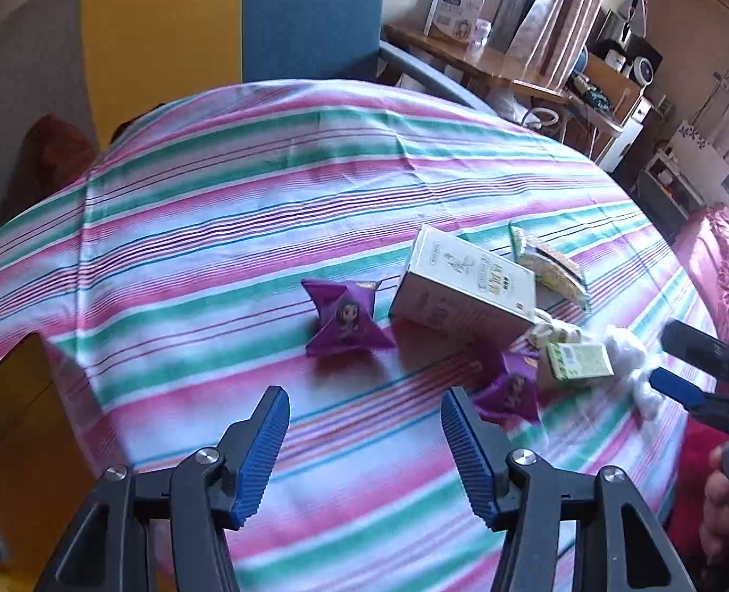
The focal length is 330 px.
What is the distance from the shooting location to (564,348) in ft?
0.713

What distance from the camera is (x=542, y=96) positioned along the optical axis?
0.787 metres

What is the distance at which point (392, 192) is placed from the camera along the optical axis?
0.320 meters

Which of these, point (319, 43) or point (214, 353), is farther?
point (319, 43)

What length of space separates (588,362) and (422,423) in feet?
0.481

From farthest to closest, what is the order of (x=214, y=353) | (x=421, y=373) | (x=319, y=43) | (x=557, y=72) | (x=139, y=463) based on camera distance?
(x=557, y=72)
(x=319, y=43)
(x=421, y=373)
(x=214, y=353)
(x=139, y=463)

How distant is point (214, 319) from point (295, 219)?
0.114 metres

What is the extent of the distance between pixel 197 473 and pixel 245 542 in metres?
0.118

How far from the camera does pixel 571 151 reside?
0.540 metres

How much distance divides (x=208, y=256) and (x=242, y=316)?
0.207ft

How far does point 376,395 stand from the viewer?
20.4 centimetres

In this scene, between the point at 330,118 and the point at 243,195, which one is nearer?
the point at 243,195

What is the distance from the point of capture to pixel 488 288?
0.210m

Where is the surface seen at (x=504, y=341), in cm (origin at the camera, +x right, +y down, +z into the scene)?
(10.3, 3.3, 22.5)

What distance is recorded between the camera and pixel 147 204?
251mm

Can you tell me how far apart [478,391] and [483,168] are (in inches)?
11.87

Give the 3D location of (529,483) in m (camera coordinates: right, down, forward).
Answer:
(0.040, 0.045, 0.063)

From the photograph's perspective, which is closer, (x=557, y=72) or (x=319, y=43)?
(x=319, y=43)

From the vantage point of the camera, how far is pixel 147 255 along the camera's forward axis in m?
0.224

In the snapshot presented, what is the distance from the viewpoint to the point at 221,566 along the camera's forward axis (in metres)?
0.042

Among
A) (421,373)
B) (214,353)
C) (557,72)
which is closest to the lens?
(214,353)

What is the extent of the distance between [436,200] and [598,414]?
0.870ft

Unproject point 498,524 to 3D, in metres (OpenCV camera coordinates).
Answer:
(0.033, 0.055, 0.060)
